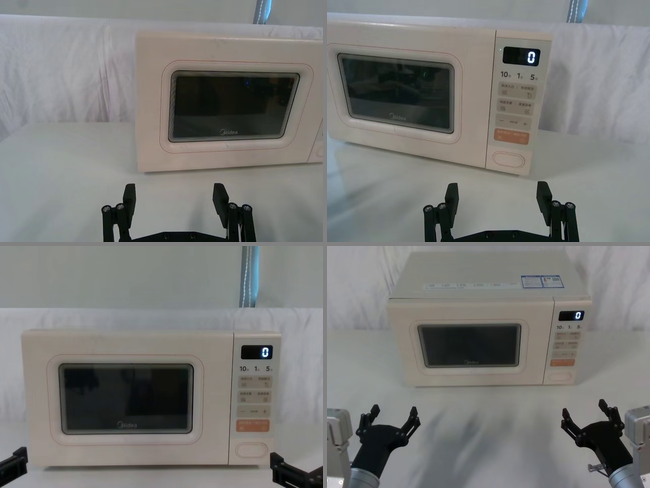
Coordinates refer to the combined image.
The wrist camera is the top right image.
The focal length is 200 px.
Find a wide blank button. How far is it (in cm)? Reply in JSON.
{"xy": [509, 159], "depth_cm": 35.7}
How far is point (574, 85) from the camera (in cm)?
61.5
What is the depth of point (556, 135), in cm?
56.5
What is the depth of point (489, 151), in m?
0.359
